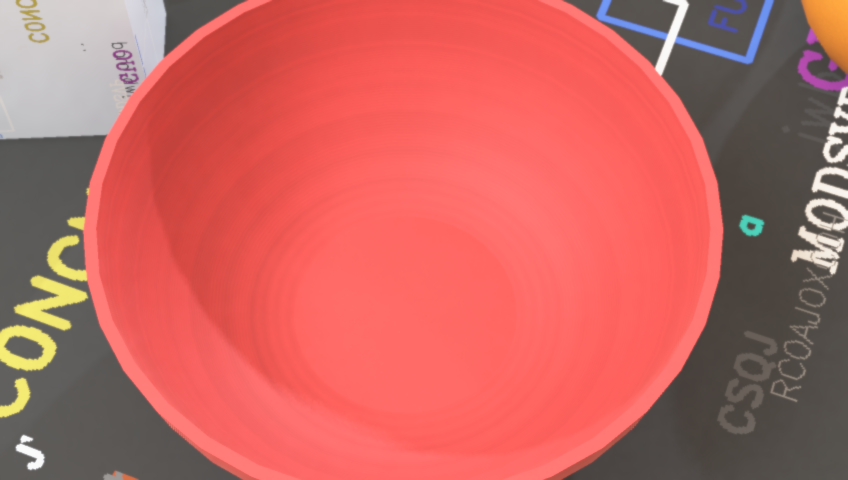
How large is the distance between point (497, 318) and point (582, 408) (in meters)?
0.042

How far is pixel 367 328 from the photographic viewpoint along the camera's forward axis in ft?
1.283

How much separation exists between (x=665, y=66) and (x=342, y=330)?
0.440ft

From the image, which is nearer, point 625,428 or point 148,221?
point 625,428

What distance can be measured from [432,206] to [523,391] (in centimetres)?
6.3

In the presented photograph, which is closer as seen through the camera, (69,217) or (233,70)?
(233,70)

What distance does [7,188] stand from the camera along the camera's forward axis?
419mm

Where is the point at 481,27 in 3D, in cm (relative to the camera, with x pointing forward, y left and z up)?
(39.6, -1.6, 5.8)

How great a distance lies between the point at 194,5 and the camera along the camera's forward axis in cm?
45.5

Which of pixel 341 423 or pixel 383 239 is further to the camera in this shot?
pixel 383 239

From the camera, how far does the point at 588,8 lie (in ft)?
1.491

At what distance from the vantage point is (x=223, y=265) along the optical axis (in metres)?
0.391

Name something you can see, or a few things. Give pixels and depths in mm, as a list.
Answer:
- bowl (403, 239): 406 mm

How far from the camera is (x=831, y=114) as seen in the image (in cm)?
43.3

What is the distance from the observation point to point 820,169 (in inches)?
16.65

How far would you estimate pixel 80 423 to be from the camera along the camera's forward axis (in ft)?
1.249

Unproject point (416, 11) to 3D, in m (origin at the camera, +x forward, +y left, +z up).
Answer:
(0.396, 0.002, 0.063)
